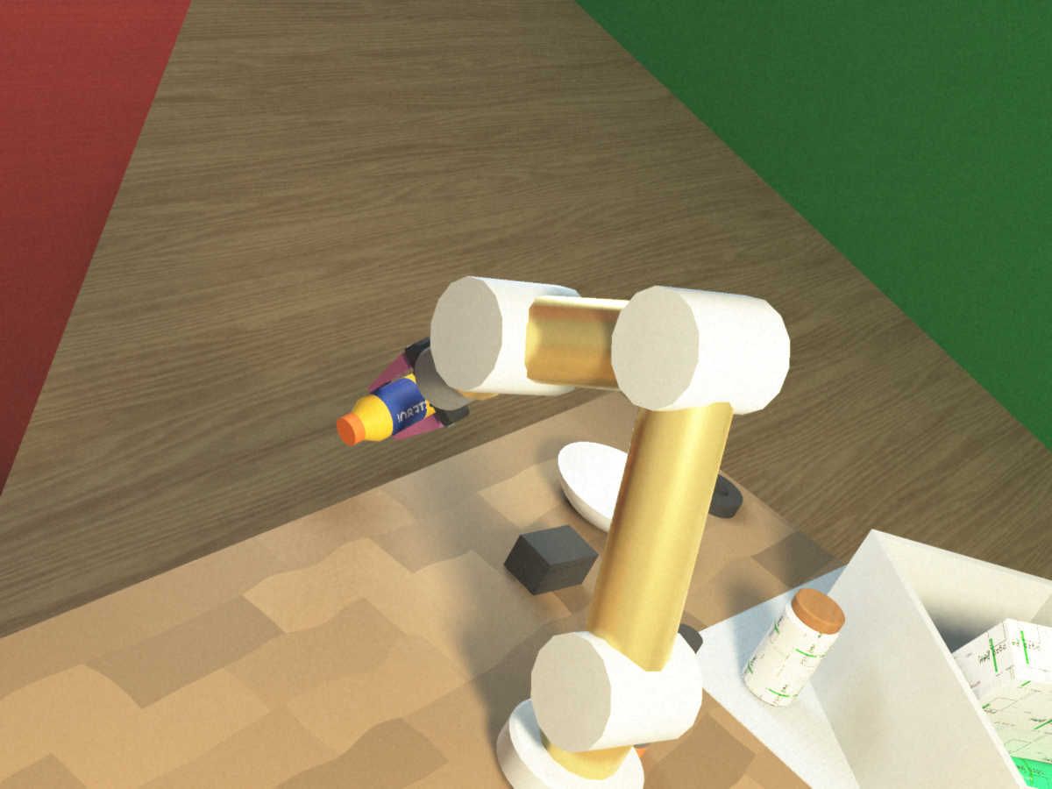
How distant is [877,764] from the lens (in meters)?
1.743

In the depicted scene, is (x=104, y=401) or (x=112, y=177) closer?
(x=112, y=177)

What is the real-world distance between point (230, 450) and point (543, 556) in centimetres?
152.5

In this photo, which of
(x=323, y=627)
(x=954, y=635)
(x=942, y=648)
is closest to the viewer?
(x=323, y=627)

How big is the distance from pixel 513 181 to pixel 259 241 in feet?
3.887

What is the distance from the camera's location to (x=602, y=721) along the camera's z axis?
1.452m

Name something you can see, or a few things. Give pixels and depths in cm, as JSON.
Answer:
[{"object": "jar", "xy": [793, 647], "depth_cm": 177.2}, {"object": "block", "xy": [550, 559], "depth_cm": 177.6}]

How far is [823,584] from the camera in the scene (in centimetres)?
208.3

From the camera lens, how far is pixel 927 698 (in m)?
1.701

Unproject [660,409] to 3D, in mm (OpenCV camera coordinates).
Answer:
(109, 12, 1422)

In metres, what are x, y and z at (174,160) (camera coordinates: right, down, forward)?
(-0.820, -0.546, 4.088)

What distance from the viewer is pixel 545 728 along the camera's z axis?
1.504 metres

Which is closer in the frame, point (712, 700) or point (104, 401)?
point (712, 700)

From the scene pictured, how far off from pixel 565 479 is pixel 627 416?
309 millimetres

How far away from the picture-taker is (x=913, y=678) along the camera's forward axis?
5.675 ft

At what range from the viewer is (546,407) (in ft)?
12.779

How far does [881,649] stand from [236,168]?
275.6cm

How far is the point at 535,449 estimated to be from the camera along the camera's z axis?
204.4 cm
